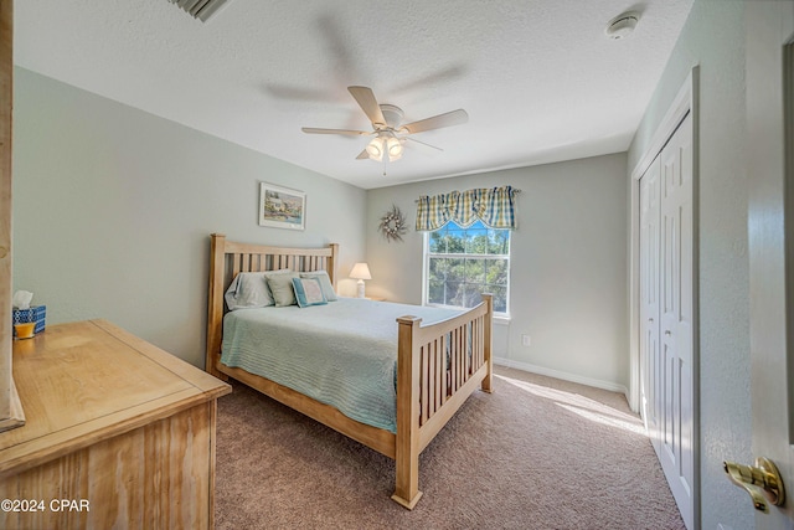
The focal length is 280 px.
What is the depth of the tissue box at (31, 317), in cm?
133.3
